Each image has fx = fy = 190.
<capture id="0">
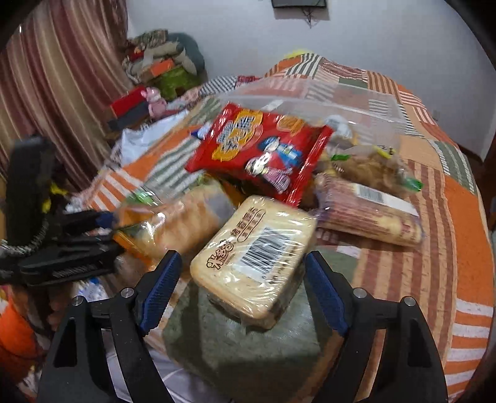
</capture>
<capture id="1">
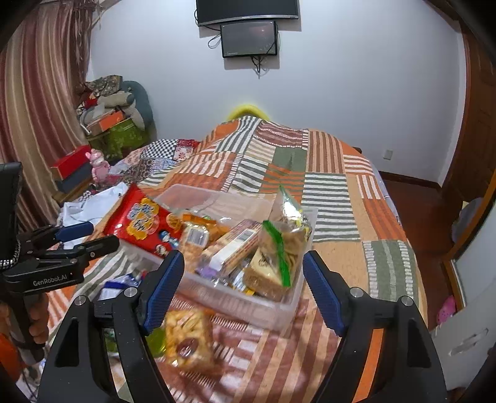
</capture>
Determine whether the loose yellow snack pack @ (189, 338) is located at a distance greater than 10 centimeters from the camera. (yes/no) yes
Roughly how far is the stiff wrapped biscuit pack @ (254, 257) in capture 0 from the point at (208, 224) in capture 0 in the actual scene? 4.9 centimeters
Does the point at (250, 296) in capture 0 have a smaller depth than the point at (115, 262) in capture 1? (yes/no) yes
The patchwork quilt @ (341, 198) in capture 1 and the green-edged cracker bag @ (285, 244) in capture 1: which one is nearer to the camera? the green-edged cracker bag
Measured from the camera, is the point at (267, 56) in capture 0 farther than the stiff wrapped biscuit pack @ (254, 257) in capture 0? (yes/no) yes
